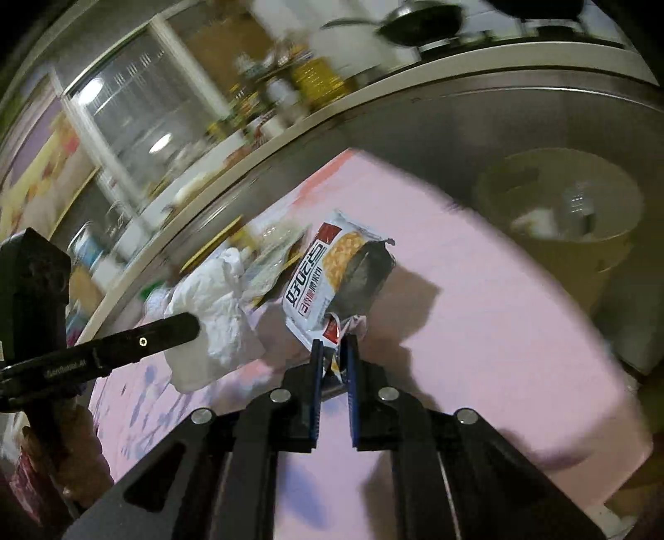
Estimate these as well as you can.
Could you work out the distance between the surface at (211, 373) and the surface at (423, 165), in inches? 27.8 in
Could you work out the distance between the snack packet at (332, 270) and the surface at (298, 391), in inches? 2.3 in
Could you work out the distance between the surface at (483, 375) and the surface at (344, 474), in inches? 3.2 in
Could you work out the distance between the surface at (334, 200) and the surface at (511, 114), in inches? 15.4 in
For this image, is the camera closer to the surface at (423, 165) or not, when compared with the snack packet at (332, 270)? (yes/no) no
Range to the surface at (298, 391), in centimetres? 7.5 cm
